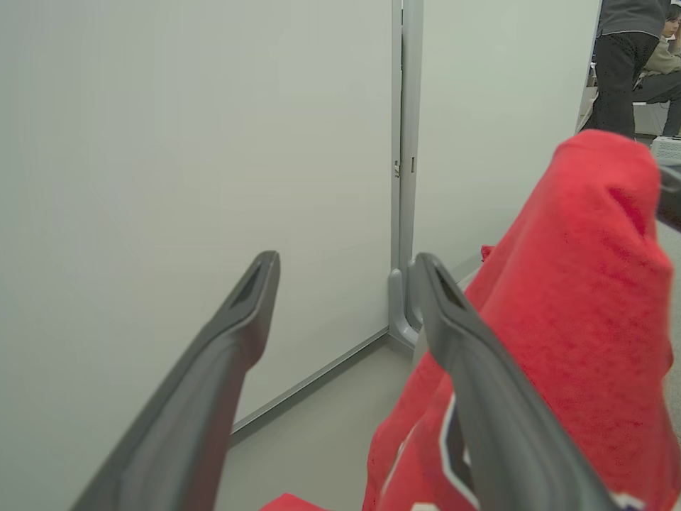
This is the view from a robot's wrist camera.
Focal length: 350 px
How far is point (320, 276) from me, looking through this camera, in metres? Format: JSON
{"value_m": 0.698}
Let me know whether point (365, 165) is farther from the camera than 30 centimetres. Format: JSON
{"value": true}
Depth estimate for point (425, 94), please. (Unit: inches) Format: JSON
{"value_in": 28.5}
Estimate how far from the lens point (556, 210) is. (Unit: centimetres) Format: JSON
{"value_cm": 10.6}
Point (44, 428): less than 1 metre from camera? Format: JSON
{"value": true}
